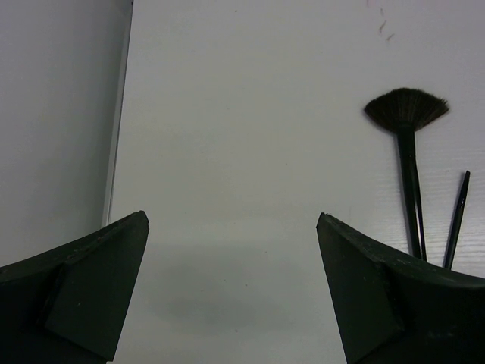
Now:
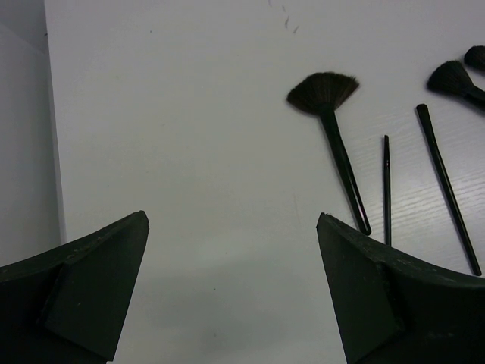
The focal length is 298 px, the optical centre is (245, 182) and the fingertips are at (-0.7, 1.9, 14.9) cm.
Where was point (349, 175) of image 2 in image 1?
[416, 204]
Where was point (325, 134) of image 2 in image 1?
[398, 155]
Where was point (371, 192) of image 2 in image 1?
[436, 227]
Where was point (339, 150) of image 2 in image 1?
[410, 175]
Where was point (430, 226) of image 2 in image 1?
out of view
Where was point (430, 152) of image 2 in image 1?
out of view
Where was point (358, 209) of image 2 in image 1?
[418, 241]
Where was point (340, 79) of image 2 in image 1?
[429, 100]
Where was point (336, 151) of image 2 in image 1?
[406, 175]
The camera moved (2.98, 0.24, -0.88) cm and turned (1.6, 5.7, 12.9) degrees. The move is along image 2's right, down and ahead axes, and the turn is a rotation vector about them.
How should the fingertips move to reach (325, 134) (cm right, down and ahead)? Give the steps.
Match in image 1: (398, 155)
Lens distortion: small
Corrected for the turn = (398, 155) rotated by (-1.6, -5.7, -12.9) degrees = (354, 136)
Disparity in x = 354 - 325 = 29 px
Pixels from centre = 354 - 245 = 109 px
Depth = (focal length * move right - pixels from centre * move ahead) / disparity = (298 * 2.98 - 109 * (-0.88)) / 29 = (888.04 - (-95.92)) / 29 = 983.96 / 29 = 33.9 cm
Right of the camera = (x - centre x) * depth / focal length = (325 - 245) * 33.9 / 298 = 9.1 cm
Down from the camera = (y - centre y) * depth / focal length = (134 - 182) * 33.9 / 298 = -5.5 cm
Offset = (right, down, depth) - fingertips = (9.1, -5.5, 33.9) - (-0.7, 1.9, 14.9) = (9.8, -7.4, 19.0) cm
Between the fingers? no
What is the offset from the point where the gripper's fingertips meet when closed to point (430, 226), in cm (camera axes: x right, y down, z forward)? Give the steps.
Match in image 1: out of view, so can't triangulate
Estimated depth ≈ 29.1 cm
Right of the camera ≈ 18.3 cm
Down from the camera ≈ 4.3 cm
Offset = (right, down, depth) - fingertips = (18.3, 4.3, 29.1) - (-0.7, 1.9, 14.9) = (19.0, 2.4, 14.2) cm
Between the fingers? no
